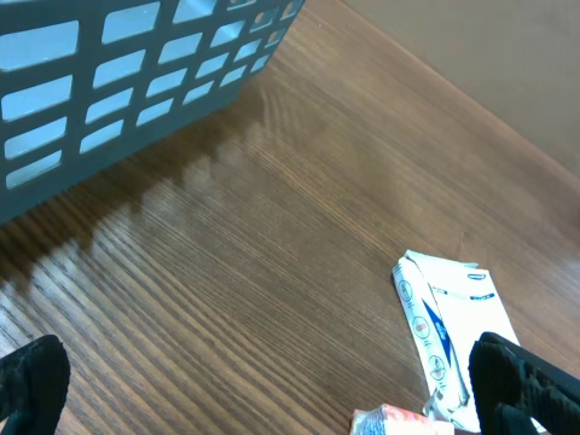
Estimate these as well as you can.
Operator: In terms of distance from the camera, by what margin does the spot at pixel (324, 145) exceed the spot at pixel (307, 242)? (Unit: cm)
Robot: 7.3
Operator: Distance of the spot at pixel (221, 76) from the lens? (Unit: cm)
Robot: 25.5
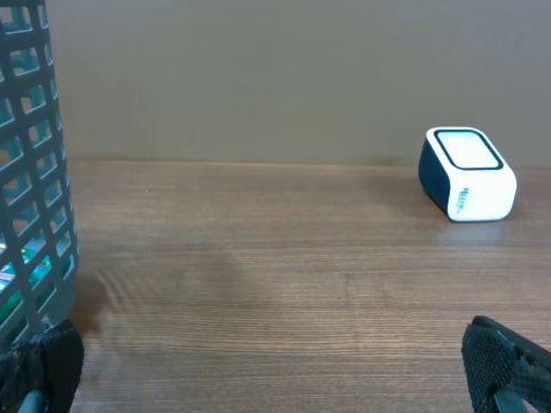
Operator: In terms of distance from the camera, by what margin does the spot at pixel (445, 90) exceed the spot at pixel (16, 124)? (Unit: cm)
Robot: 37.1
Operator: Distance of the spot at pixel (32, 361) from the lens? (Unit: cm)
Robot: 7.5
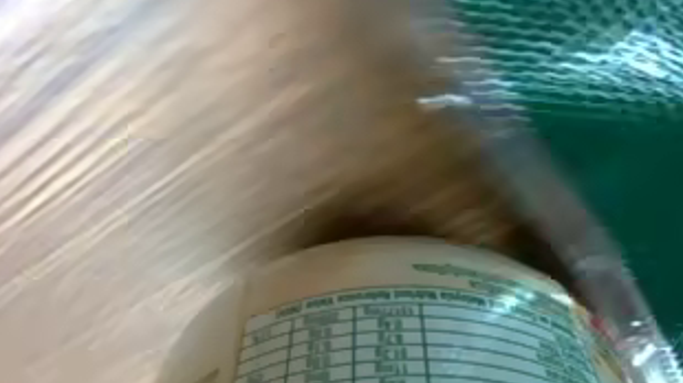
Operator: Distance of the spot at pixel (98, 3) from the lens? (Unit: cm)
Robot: 8.9
